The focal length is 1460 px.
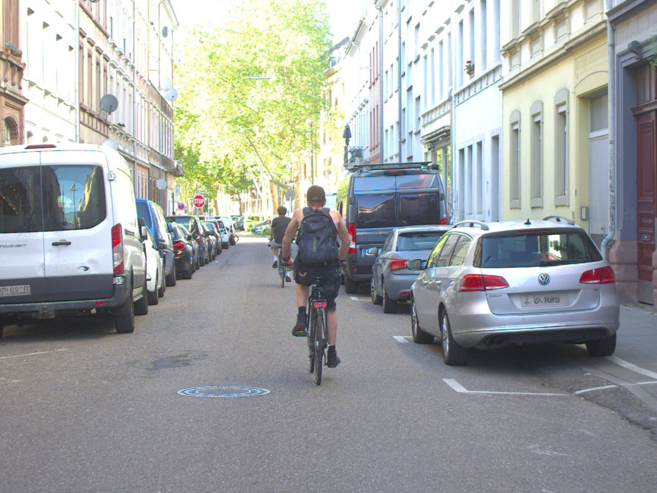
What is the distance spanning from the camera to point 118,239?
1850 centimetres

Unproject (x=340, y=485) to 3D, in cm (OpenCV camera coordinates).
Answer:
(7, 136, 836)

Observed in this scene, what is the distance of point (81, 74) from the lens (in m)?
46.3

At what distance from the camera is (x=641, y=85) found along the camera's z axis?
23.0m

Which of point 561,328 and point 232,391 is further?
point 561,328

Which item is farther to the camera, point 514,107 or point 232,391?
point 514,107

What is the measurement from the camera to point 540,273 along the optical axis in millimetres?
14450

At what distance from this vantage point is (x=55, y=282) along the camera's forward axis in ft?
60.2

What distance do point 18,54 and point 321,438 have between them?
26.1 metres

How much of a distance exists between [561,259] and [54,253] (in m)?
6.99

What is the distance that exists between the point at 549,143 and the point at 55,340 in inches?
594

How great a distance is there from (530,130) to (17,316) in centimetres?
1737

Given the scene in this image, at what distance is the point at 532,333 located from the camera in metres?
14.3

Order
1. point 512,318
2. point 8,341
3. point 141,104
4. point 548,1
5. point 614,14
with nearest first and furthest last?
point 512,318 < point 8,341 < point 614,14 < point 548,1 < point 141,104

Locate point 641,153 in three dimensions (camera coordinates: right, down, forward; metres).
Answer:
(4.93, -1.45, 22.99)

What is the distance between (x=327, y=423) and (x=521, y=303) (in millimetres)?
4173

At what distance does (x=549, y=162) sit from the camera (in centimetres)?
3090

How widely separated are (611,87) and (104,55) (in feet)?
102

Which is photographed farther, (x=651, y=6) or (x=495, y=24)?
(x=495, y=24)

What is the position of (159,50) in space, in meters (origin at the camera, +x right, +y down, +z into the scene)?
(-8.98, -10.31, 77.21)

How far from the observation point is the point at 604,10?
25197mm

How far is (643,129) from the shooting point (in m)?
22.9

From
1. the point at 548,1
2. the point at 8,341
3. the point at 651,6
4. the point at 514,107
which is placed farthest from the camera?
the point at 514,107
